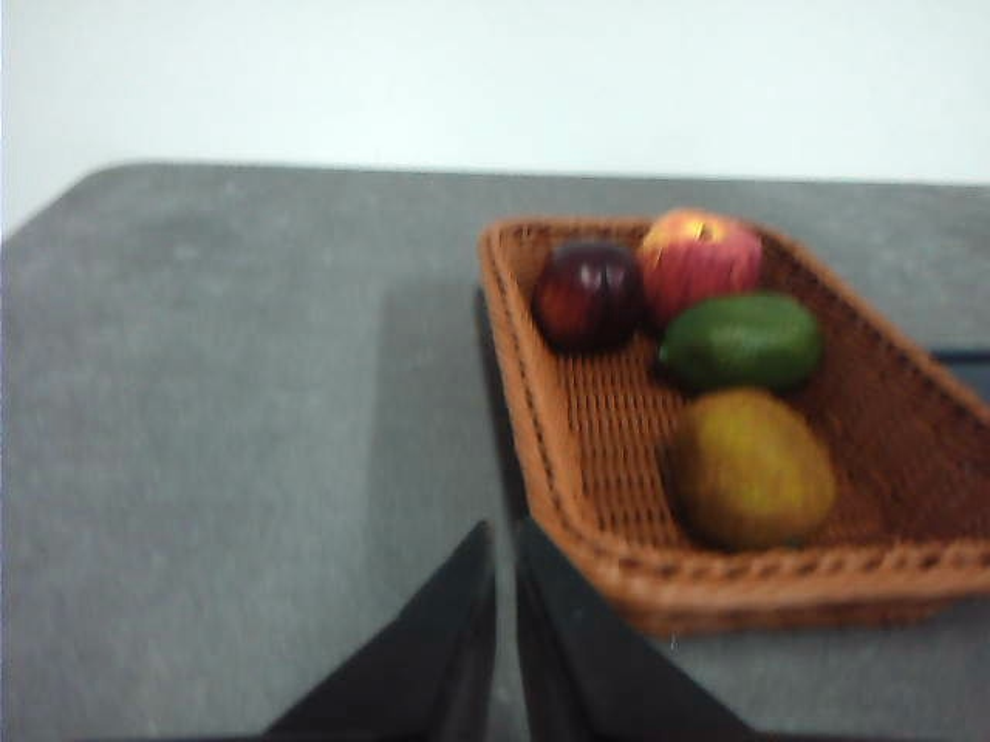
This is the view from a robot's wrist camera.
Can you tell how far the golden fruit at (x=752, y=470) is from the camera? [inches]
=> 10.3 in, roughly.
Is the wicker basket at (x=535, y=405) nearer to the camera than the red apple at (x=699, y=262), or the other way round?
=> The wicker basket.
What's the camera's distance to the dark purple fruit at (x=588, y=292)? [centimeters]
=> I'd estimate 37.3 cm.
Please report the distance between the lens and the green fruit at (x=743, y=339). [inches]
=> Its depth is about 13.5 in.
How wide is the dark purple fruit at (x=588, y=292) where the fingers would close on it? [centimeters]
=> Just about 6.2 cm.
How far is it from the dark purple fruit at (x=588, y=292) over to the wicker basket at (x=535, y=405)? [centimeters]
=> Approximately 12.1 cm.
